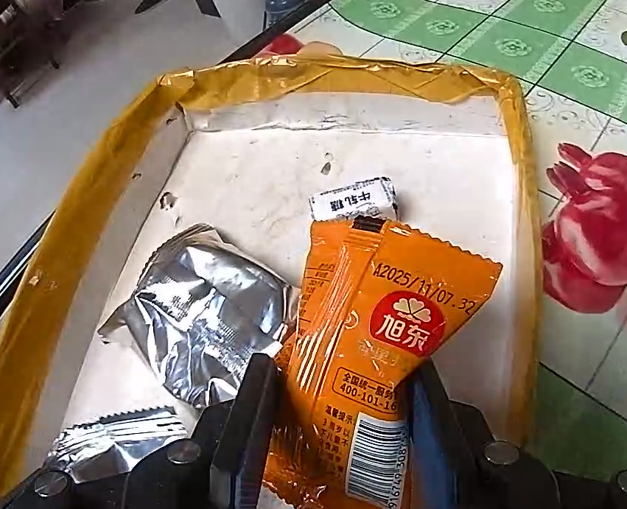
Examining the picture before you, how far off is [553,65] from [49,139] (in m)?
2.361

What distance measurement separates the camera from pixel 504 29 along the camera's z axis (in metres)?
0.247

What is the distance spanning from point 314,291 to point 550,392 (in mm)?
91

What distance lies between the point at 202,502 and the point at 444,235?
0.140m

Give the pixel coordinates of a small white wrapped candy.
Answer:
(355,204)

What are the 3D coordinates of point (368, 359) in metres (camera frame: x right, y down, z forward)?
(0.013, 0.025, 0.106)

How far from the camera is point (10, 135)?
2.224 meters

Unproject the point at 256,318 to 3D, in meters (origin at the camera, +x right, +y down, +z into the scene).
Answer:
(-0.020, 0.022, 0.156)

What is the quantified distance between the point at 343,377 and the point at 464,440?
35 mm

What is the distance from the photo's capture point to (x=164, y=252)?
180 mm

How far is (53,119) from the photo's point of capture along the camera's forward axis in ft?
6.888

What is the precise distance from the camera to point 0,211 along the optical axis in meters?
1.807

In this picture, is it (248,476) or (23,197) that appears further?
(23,197)

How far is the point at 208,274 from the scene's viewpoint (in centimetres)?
16.8

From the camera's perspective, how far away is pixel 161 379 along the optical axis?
159mm

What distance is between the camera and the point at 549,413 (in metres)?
0.132

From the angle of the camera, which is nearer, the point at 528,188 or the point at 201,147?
the point at 528,188

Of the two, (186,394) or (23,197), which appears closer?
(186,394)

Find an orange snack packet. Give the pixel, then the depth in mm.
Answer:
[373,351], 106 mm

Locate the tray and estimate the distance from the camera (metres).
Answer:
(524,197), 0.143 metres
